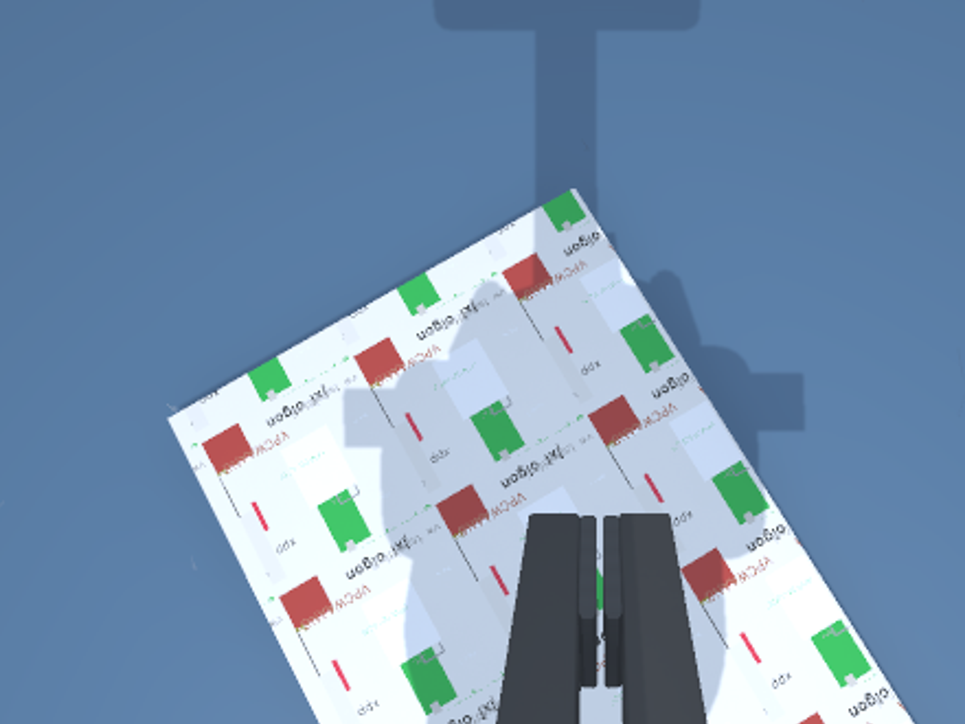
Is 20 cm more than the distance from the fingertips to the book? Yes
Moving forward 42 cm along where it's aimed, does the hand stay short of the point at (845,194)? No
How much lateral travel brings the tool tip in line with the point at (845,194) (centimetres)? Right 8.6 cm
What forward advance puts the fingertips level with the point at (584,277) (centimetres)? Roughly 15.6 cm
